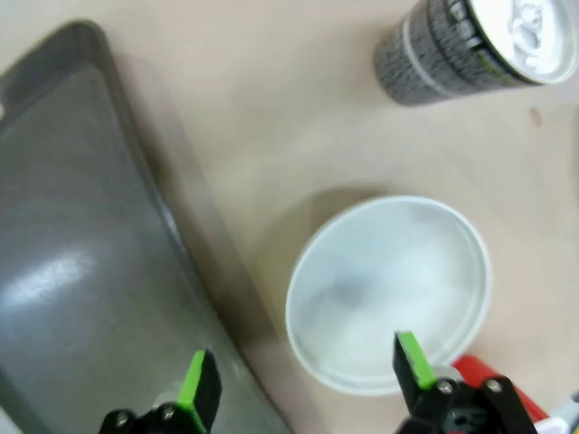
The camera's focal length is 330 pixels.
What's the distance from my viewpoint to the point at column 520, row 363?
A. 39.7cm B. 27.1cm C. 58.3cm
B

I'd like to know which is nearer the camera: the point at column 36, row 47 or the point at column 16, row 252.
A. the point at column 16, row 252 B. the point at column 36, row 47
B

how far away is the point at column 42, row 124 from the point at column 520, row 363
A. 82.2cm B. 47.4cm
B

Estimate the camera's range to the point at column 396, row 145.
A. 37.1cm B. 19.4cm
B

